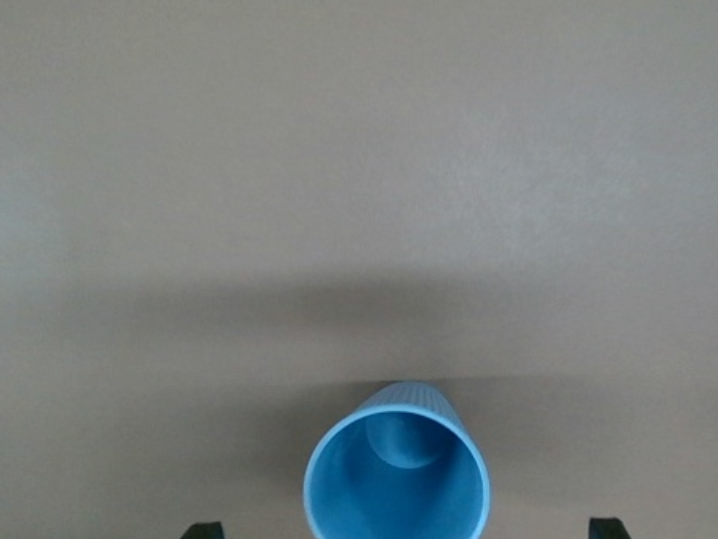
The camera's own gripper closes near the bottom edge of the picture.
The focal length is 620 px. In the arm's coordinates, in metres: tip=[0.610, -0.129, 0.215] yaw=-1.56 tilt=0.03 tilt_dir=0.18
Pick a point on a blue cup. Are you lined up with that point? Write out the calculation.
Blue cup: pixel (397, 488)
Going straight down, the gripper lands at: (424, 411)
Error right in the image ≈ -0.020 m
Error up in the image ≈ -0.063 m
Image right, in the arm's axes = (cos(yaw), sin(yaw)) = (cos(-1.56), sin(-1.56)) = (0.011, -1.000)
Image up, in the arm's axes = (-sin(yaw), cos(yaw)) = (1.000, 0.011)
Move = error right * image right + error up * image up = -0.020 * (0.011, -1.000) + (-0.063) * (1.000, 0.011) = (-0.063, 0.019) m
New position = tip + move = (0.610, -0.129) + (-0.063, 0.019) = (0.547, -0.110) m
Distance to move = sqrt((-0.063)^2 + 0.019^2) = 0.066 m
Lined up (within 0.02 m)? 0.066 >= 0.02, so no
